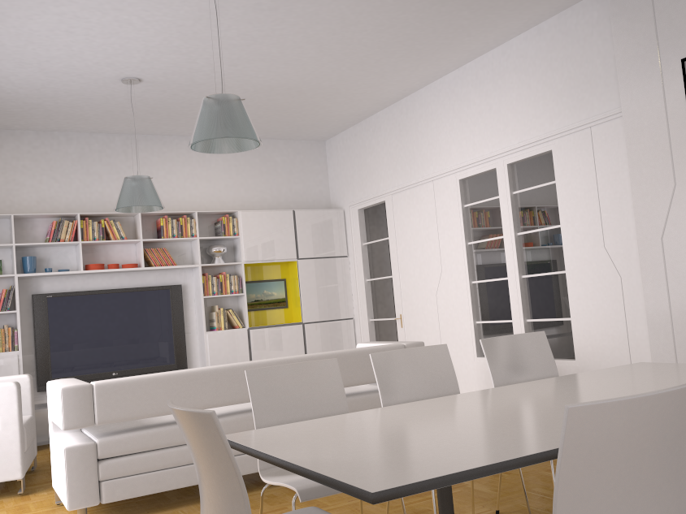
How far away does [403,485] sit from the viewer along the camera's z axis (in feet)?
5.88

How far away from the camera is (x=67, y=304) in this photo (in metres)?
8.20

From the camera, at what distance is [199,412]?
2018mm

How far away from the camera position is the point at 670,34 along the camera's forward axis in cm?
496

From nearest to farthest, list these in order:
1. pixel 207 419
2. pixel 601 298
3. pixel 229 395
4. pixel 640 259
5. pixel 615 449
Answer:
pixel 615 449, pixel 207 419, pixel 229 395, pixel 640 259, pixel 601 298

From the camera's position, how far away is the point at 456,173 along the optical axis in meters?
7.48

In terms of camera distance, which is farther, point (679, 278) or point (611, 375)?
point (679, 278)

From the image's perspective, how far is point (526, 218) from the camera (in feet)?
21.8

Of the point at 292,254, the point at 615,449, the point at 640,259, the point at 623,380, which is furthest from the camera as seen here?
the point at 292,254

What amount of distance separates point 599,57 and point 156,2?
346 cm

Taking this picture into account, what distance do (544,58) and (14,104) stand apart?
5.21 meters

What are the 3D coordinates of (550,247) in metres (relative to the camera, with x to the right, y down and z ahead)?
(1.85, -0.09, 6.38)

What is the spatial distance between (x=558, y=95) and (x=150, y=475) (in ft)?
14.5

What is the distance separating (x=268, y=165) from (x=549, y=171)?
440 cm

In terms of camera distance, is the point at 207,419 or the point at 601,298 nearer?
the point at 207,419

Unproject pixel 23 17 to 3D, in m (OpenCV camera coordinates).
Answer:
(-2.35, -1.76, 5.36)

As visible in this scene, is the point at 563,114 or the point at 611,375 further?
the point at 563,114

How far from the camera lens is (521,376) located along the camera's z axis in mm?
4000

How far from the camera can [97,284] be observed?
844cm

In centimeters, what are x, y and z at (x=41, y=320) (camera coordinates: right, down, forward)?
(-333, 70, 805)

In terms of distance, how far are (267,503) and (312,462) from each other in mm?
2561

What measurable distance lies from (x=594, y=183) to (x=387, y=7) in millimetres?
2198

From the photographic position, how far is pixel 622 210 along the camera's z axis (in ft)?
18.4
